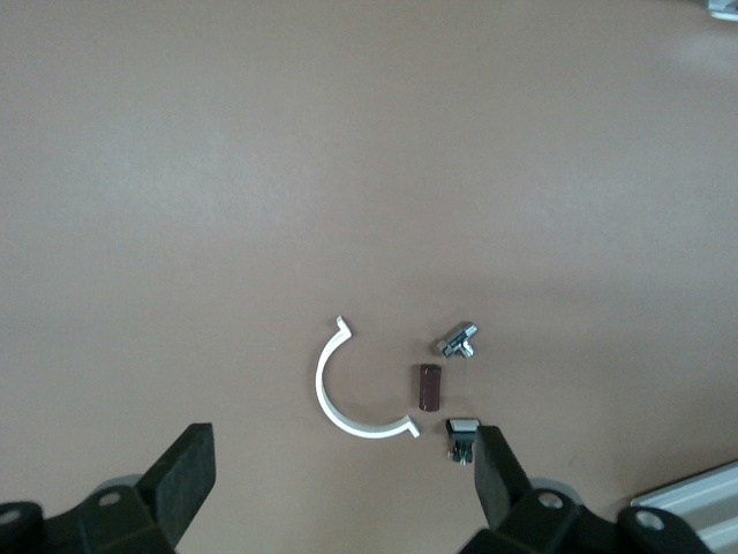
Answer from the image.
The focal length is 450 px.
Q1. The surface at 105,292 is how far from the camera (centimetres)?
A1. 60.0 centimetres

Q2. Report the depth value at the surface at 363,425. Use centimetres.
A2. 64.1 centimetres

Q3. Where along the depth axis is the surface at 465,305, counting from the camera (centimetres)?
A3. 63.0 centimetres

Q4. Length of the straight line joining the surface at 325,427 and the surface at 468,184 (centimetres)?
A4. 39.6 centimetres

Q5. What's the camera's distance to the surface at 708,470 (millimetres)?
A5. 684 millimetres

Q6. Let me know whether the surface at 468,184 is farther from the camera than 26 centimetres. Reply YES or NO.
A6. YES

